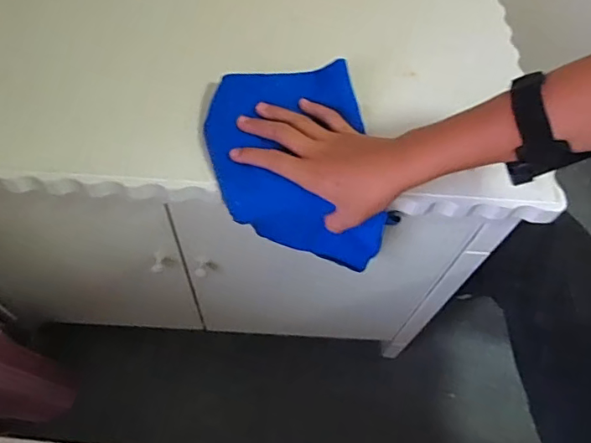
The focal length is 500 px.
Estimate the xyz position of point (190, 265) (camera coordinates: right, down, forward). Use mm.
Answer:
(-152, 59, 716)

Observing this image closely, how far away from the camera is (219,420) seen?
920 mm

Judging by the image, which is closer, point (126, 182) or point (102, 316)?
point (126, 182)

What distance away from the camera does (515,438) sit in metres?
0.975

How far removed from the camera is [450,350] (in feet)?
3.449

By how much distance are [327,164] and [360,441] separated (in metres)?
0.683

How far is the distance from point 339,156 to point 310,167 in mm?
29

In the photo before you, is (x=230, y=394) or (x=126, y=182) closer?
(x=126, y=182)

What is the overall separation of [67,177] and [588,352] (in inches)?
20.18

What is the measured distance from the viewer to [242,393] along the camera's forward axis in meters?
0.959

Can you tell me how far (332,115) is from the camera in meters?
0.493

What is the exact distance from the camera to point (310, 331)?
931mm

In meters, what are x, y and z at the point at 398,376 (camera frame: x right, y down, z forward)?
(0.201, 0.299, 1.028)

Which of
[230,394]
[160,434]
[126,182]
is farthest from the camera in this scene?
[230,394]

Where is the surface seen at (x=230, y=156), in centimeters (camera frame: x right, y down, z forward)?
(-6.4, -6.6, 47.8)

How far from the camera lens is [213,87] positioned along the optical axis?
53.0cm

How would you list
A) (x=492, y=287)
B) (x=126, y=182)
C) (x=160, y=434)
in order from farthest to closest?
(x=160, y=434) > (x=492, y=287) > (x=126, y=182)

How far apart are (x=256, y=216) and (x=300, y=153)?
0.081m

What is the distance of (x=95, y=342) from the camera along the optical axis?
2.909ft

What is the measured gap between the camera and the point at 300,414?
96.6cm

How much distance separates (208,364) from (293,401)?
176 mm

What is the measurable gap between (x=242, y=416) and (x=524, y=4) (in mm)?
961
